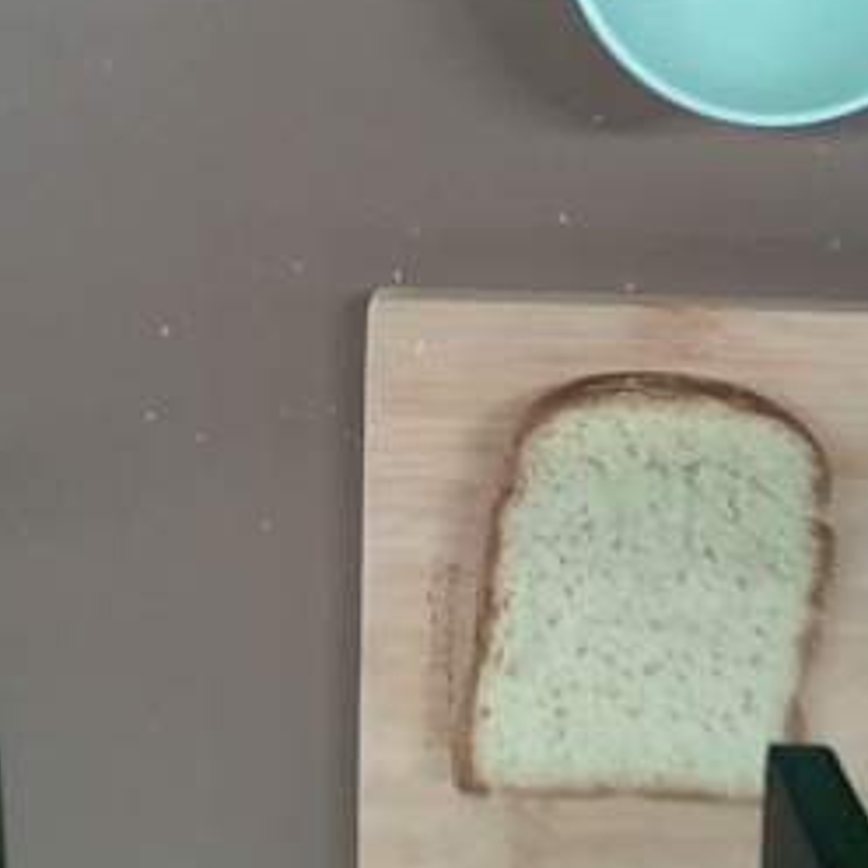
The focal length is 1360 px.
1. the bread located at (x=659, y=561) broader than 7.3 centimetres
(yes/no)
yes
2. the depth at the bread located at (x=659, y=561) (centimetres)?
It's 42.1 centimetres away.
